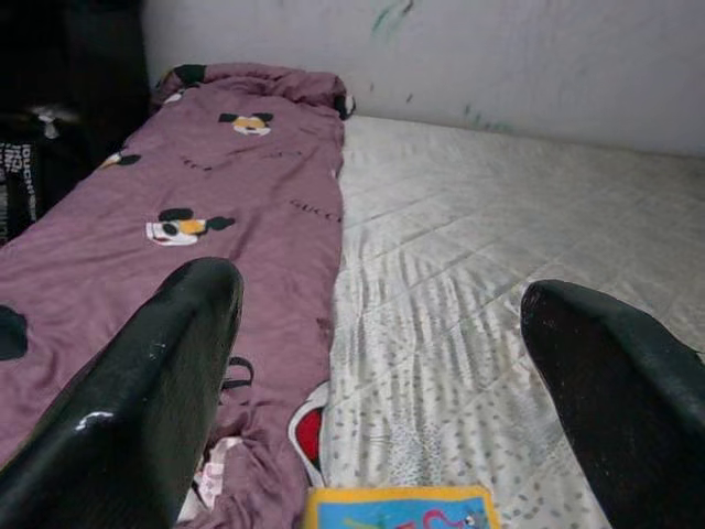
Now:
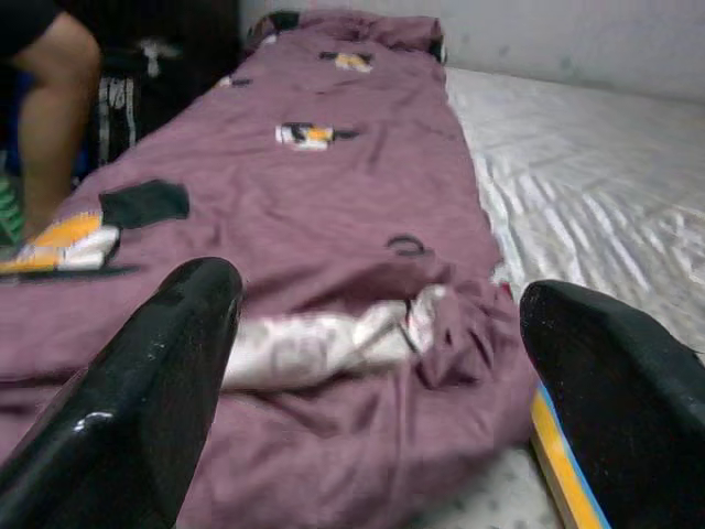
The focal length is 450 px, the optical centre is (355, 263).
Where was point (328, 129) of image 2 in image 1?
[201, 220]
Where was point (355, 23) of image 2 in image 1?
[261, 79]
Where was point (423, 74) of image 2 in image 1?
[321, 134]
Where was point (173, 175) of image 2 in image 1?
[24, 295]
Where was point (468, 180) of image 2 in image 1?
[325, 275]
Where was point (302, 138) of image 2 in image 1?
[173, 232]
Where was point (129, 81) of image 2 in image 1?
[25, 145]
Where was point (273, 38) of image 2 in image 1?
[177, 95]
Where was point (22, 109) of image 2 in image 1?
out of view
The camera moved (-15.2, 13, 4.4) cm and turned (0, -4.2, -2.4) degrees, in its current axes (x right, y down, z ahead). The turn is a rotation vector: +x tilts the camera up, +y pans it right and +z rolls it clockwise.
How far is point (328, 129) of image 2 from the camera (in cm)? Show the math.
Match in image 1: (201, 220)
Lens distortion: small
Corrected for the turn = (201, 220) rotated by (0, 4.2, 2.4) degrees = (239, 215)
Disparity in x = 239 - 328 = -89 px
Pixels from centre = 239 - 355 = -116 px
Depth = (focal length * move right - pixels from centre * move ahead) / disparity = (450 * (-15.2) - (-116) * 4.4) / (-89) = (-6840 - (-510.4)) / (-89) = -6329.6 / (-89) = 71.1 cm
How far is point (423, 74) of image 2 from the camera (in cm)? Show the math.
Match in image 1: (321, 134)
Lens distortion: small
Corrected for the turn = (321, 134) rotated by (0, 4.2, 2.4) degrees = (359, 134)
Disparity in x = 359 - 423 = -64 px
Pixels from centre = 359 - 355 = 4 px
Depth = (focal length * move right - pixels from centre * move ahead) / disparity = (450 * (-15.2) - 4 * 4.4) / (-64) = (-6840 - 17.6) / (-64) = -6857.6 / (-64) = 107.2 cm
